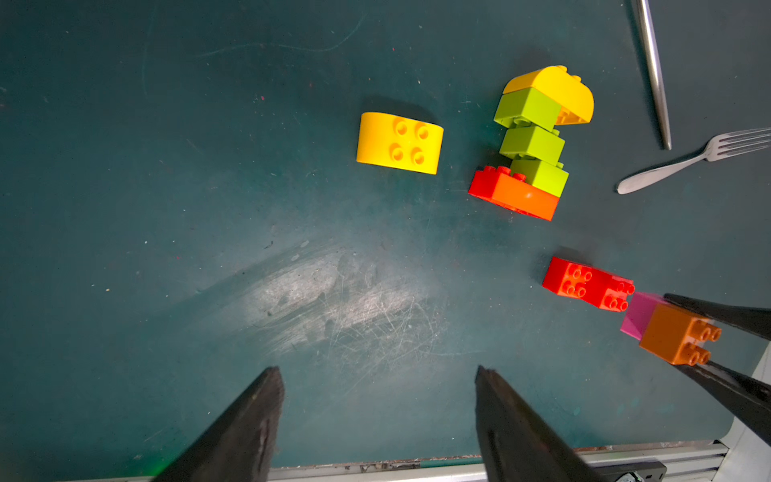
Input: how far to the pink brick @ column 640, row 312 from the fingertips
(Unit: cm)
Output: about 23.3 cm
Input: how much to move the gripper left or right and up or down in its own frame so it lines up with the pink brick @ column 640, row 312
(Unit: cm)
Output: 20.2 cm to the right / 5.9 cm down
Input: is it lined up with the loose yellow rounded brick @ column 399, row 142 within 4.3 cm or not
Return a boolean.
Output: false
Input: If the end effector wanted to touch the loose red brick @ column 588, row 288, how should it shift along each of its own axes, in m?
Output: 0.206 m to the right / 0.080 m down / 0.153 m forward
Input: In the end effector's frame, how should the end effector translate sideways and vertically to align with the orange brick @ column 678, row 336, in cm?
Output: 20.1 cm to the right / 5.3 cm down
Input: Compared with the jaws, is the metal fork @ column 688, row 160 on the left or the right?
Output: right
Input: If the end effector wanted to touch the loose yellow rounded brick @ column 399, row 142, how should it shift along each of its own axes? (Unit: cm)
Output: 1.2 cm to the right / 5.6 cm up / 12.8 cm forward
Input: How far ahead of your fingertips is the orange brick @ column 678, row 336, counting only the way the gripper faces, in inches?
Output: about 2.8 in
